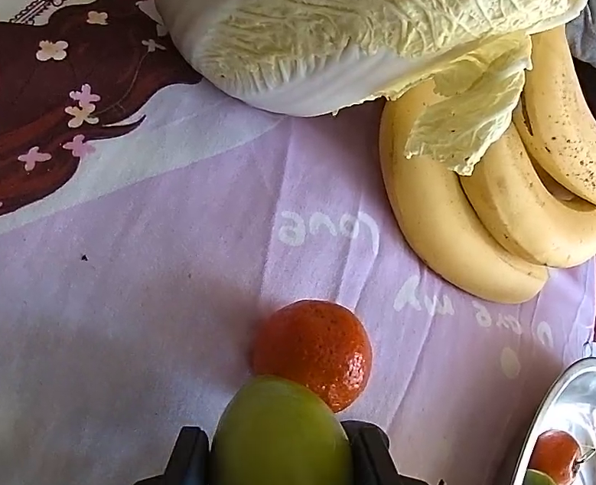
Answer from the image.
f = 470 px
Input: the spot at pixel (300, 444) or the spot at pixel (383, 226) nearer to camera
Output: The spot at pixel (300, 444)
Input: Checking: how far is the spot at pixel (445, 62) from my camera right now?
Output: Around 14.2 cm
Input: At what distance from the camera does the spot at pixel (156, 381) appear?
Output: Around 13.7 cm
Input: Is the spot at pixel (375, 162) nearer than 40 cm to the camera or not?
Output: Yes
